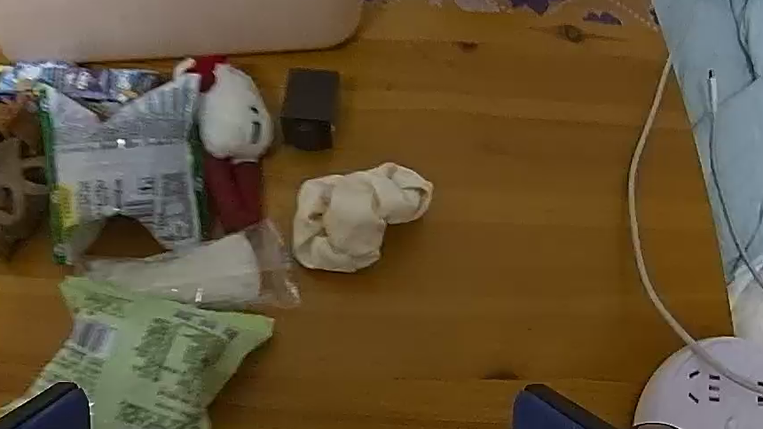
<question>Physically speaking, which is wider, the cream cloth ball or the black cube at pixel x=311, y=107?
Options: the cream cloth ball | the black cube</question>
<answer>the cream cloth ball</answer>
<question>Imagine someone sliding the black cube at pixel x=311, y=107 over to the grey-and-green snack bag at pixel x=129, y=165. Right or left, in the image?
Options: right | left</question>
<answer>left</answer>
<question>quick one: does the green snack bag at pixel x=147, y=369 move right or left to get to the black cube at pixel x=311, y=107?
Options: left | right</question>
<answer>right</answer>
